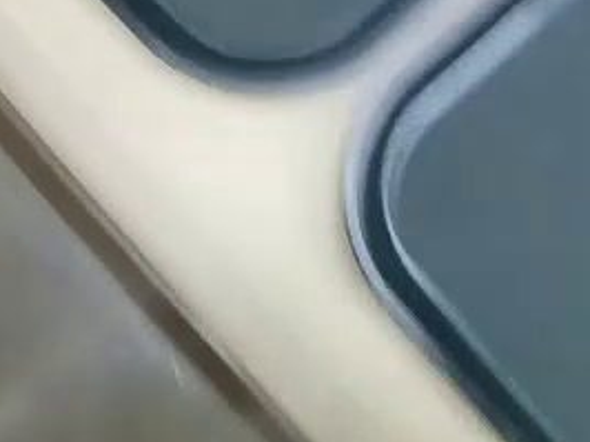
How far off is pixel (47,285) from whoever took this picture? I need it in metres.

Roughly 0.280 m from the viewpoint.

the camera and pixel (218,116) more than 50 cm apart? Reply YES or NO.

NO

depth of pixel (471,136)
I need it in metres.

Close to 0.280 m.

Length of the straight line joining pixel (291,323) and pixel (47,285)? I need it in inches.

They're about 3.5 in apart.

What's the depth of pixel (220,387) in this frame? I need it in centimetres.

It's roughly 27.9 cm from the lens.

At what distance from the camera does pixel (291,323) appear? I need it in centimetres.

Close to 28.1 cm.

